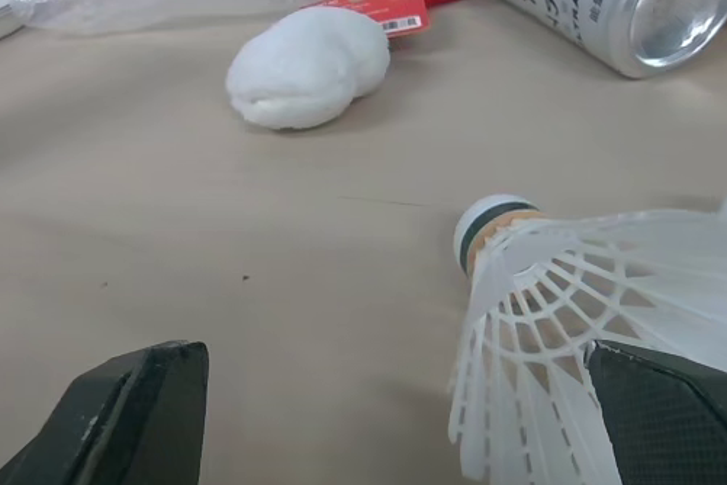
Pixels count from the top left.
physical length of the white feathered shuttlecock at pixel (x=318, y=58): 7 cm.
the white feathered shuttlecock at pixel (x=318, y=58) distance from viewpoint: 22 cm.
